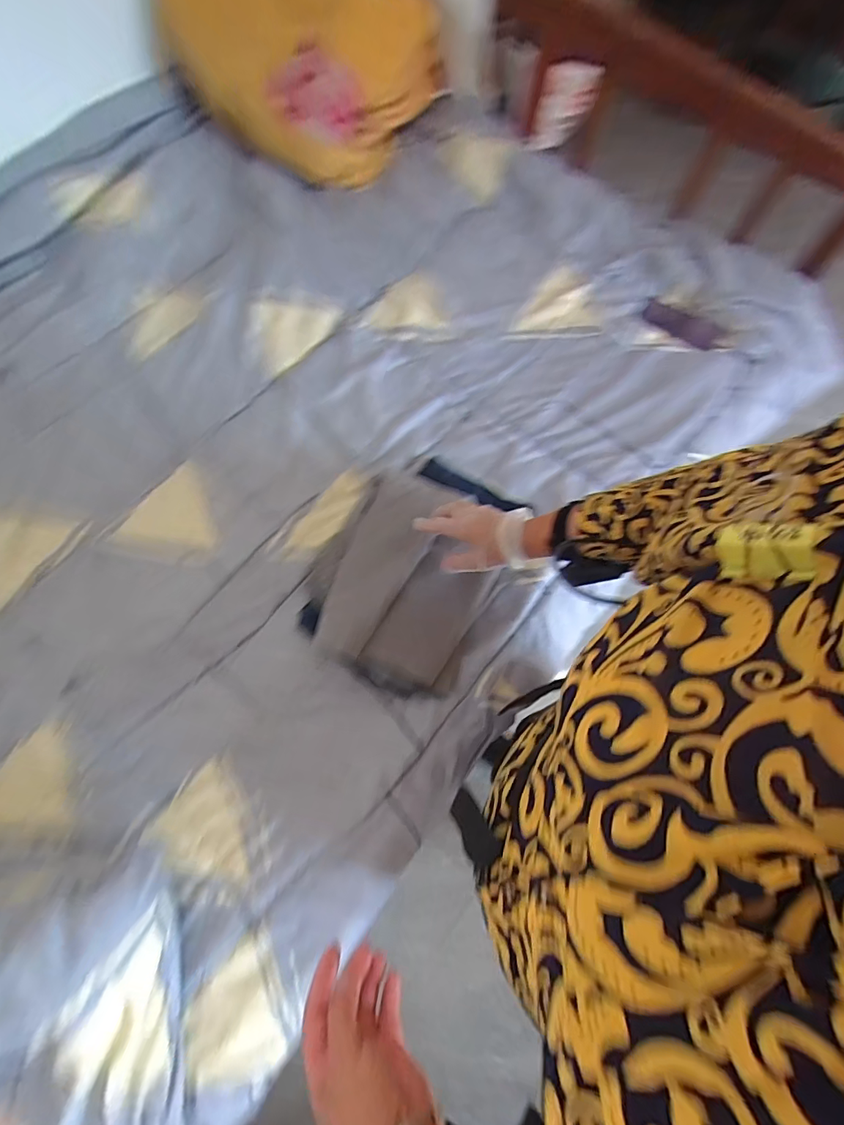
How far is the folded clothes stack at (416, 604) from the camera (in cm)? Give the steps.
Endpoints: (450, 468), (358, 676)
True span ≈ 34.4 cm
Apparent span = √((450 - 358)² + (676 - 468)²) = 227 px
Focal length ≈ 460 px
Distance = focal length × true span / apparent span = 460 × 34.4 / 227 = 69.7 cm
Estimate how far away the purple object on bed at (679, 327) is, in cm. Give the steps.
Endpoints: (645, 304), (725, 345)
True span ≈ 17.2 cm
Apparent span = √((725 - 645)² + (345 - 304)²) = 90 px
Distance = focal length × true span / apparent span = 460 × 17.2 / 90 = 87.9 cm
